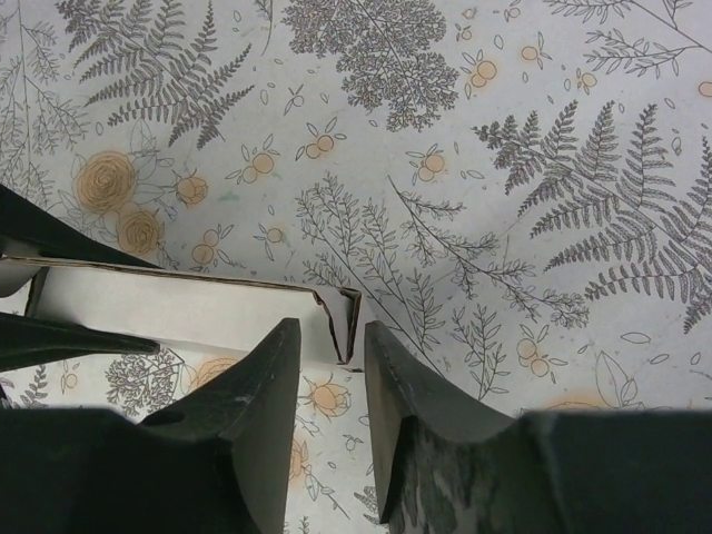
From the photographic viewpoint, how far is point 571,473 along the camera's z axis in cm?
3.1

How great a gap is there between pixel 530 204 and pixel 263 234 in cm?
14.1

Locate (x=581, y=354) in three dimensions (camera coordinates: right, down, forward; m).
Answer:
(0.107, 0.041, 0.232)

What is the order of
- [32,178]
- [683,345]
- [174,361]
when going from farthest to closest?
[32,178], [174,361], [683,345]

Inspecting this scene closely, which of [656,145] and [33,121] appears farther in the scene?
[33,121]

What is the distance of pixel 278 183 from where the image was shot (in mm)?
268

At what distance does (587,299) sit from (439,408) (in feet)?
0.607

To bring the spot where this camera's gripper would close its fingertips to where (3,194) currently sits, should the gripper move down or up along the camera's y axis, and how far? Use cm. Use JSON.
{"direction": "up", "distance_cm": 4.6}

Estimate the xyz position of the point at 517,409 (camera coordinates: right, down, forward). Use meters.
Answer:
(0.076, 0.068, 0.230)

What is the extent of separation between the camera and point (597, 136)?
0.251 m

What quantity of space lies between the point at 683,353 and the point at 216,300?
0.692 ft

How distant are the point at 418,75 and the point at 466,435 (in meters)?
0.261

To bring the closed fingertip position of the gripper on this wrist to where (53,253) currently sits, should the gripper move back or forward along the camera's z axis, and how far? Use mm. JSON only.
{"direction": "forward", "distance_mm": 26}

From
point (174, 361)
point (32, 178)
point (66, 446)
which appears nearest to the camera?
point (66, 446)

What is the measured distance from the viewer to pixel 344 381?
0.242 metres

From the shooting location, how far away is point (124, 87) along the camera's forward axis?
293mm

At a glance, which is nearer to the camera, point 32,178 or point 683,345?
point 683,345

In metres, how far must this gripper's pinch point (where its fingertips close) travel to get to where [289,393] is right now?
0.034

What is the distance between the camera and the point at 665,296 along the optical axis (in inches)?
9.15

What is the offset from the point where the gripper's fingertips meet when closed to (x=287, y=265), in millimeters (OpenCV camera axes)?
(-29, -21, 109)

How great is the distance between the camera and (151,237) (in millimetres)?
270

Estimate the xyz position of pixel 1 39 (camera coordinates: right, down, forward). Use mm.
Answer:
(-240, -154, 313)

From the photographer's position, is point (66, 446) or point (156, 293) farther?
point (156, 293)

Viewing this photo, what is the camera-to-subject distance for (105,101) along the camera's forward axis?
0.293 meters

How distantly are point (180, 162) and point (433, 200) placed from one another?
0.147 meters

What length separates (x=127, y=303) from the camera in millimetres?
178

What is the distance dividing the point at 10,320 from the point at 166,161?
0.143m
